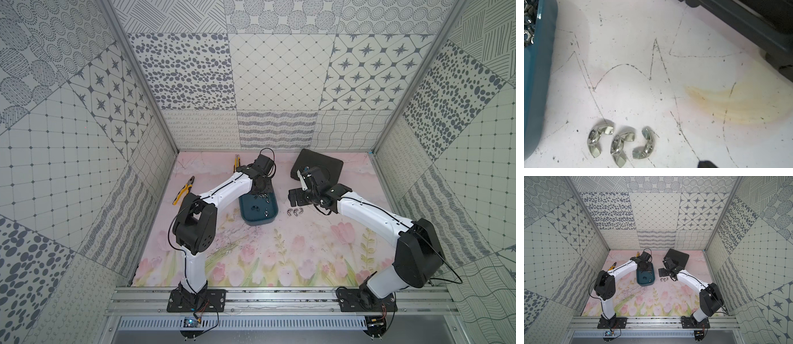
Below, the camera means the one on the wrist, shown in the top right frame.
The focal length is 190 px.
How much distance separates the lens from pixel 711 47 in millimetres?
251

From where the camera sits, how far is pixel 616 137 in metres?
0.216

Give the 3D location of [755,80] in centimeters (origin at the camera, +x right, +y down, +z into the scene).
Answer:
(10.7, -0.6, 25.3)

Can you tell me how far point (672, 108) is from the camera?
0.237 m

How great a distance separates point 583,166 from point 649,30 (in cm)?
17.7

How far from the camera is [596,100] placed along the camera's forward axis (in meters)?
0.225

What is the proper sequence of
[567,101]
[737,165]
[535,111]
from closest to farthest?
[535,111]
[567,101]
[737,165]

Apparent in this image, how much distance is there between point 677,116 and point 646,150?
5.3cm

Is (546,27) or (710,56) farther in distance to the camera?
(710,56)

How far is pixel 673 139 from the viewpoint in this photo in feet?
0.765

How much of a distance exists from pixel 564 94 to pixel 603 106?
5.4 cm

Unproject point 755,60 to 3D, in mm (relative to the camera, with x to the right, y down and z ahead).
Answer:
(109, -28, 256)

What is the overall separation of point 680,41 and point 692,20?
0.103ft

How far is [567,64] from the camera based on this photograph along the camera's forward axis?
22.3cm

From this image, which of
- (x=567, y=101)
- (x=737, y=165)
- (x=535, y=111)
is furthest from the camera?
(x=737, y=165)

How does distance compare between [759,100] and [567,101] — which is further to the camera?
[759,100]

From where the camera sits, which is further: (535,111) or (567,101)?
(567,101)

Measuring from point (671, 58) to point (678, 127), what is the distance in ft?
0.255

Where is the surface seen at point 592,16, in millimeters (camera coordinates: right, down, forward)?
(-88, -86, 234)

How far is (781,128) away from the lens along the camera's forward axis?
25.1cm

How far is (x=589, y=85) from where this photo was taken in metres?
0.225

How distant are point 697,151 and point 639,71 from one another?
0.107 metres

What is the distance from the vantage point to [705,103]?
0.796ft
